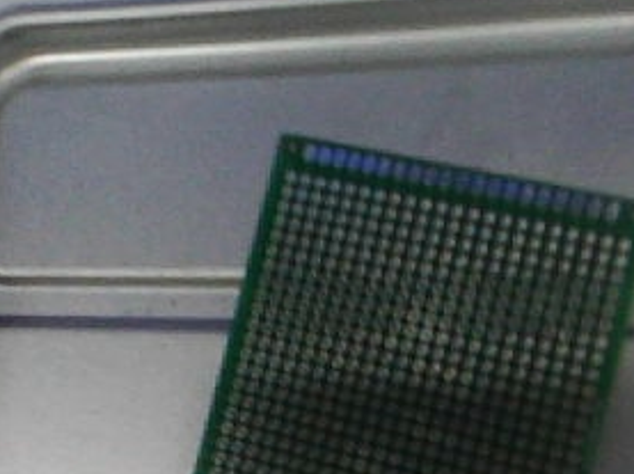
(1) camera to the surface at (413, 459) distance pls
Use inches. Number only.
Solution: 7.2
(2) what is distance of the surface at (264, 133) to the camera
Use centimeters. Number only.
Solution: 19.9
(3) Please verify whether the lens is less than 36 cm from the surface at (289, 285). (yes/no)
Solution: Yes.
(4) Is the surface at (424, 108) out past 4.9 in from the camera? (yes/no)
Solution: Yes.
